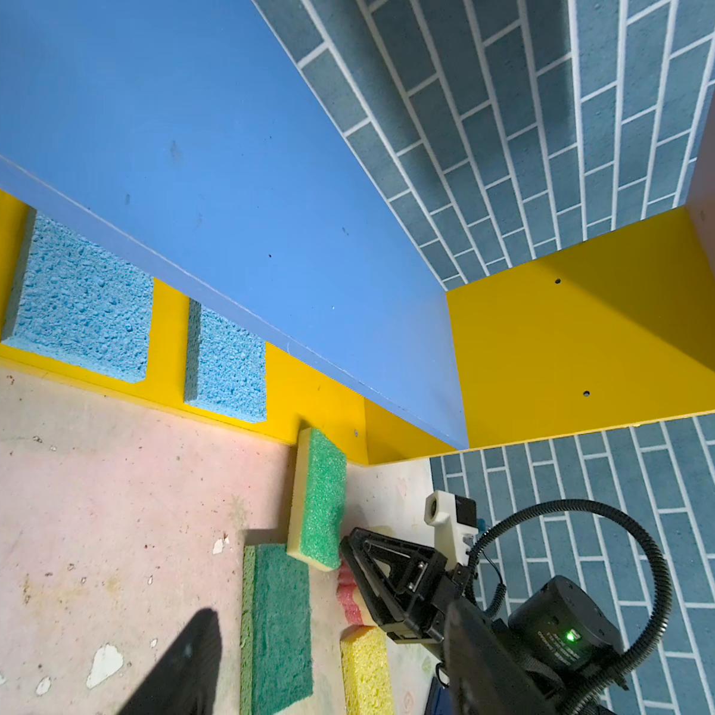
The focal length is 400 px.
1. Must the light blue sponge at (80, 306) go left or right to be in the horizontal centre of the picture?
Right
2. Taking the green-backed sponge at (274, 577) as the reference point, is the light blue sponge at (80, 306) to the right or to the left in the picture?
Left
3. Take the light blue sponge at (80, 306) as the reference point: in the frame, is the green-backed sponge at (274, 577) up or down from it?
Down
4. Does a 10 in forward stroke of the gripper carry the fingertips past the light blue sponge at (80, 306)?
Yes
